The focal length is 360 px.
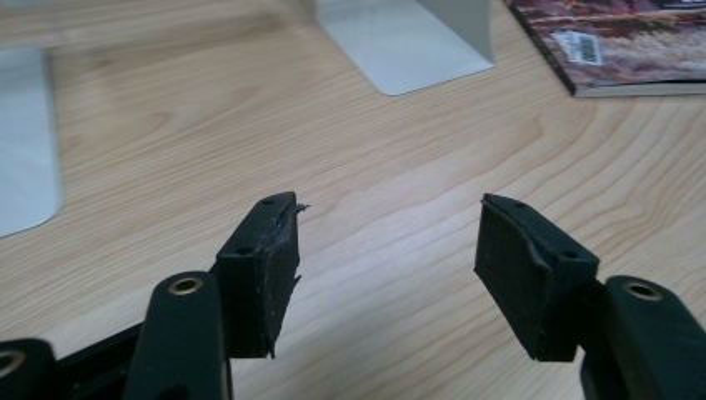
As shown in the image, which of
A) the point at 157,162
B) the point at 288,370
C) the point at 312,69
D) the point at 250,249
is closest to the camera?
the point at 250,249

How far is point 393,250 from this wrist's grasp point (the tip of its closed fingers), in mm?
40

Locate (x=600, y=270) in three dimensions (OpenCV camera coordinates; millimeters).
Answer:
(104, 30, 151)

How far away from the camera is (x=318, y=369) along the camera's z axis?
122mm

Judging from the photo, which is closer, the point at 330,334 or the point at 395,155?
the point at 330,334

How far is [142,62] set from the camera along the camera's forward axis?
21.5 centimetres

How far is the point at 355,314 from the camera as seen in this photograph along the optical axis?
0.134 m

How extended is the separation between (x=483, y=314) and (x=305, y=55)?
18.3cm

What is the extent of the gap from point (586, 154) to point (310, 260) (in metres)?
0.159

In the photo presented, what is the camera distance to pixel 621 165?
19.0 centimetres

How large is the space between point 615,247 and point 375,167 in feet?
0.371

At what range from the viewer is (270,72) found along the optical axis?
217 mm

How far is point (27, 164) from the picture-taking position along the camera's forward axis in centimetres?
16.2

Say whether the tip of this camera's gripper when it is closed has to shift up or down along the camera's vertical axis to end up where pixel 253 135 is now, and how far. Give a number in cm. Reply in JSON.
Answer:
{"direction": "up", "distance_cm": 4.1}

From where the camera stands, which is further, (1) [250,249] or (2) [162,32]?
(2) [162,32]

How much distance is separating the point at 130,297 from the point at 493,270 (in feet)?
0.411

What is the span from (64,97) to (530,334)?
24.0 cm

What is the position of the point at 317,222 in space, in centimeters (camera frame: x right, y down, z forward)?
(-1.6, 0.9, 15.6)

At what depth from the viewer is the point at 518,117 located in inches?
8.21

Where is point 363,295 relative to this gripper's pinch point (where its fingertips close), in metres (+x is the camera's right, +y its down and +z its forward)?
(-0.006, 0.029, 0.025)

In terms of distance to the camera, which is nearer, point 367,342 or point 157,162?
point 367,342

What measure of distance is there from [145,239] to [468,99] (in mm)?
185

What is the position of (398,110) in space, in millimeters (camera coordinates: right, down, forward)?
(26, -51, 204)

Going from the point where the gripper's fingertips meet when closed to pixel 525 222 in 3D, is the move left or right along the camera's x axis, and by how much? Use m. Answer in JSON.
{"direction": "right", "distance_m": 0.029}

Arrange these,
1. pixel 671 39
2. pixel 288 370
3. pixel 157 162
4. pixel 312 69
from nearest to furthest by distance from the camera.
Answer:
pixel 288 370, pixel 157 162, pixel 312 69, pixel 671 39

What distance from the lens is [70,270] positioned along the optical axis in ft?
0.446

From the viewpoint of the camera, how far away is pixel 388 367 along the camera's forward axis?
12.3 centimetres
